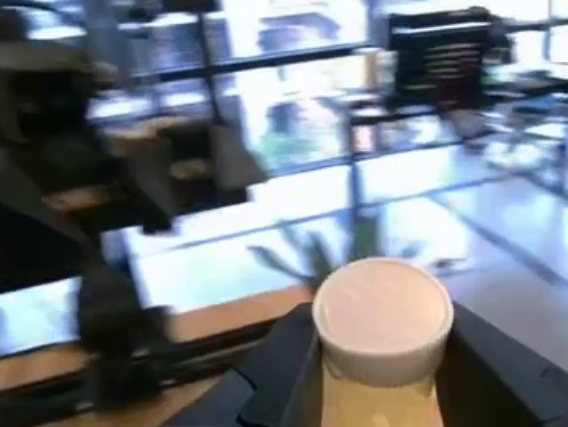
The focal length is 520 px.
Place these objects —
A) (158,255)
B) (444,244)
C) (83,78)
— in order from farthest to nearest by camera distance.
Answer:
(158,255) > (444,244) > (83,78)

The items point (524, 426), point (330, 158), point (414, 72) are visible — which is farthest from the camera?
point (330, 158)

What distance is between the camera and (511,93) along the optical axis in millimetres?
2552

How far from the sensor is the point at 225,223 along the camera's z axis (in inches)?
133.40

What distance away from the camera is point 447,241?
2795 millimetres

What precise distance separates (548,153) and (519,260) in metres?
1.588

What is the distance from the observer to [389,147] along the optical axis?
4192 millimetres

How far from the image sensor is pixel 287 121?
3929mm

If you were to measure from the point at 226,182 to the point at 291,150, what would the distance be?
369.5 cm

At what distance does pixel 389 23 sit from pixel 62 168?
86.62 inches

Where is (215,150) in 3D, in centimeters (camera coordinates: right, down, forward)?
(-4.3, -4.0, 34.2)

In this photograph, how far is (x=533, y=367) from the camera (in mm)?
71

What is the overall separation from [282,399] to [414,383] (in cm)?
3.3

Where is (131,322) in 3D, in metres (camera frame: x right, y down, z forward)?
(-0.193, 0.140, 0.673)

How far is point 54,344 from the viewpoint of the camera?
0.854m

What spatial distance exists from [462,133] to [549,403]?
4.394m

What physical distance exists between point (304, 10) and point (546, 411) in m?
3.921

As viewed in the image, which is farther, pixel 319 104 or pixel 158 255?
pixel 319 104

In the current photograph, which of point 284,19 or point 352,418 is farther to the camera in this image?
point 284,19

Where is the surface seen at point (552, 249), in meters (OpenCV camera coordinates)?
(1.395, 0.184, 2.546)

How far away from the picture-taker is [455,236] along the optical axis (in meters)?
2.841

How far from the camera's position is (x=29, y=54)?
1.100 feet
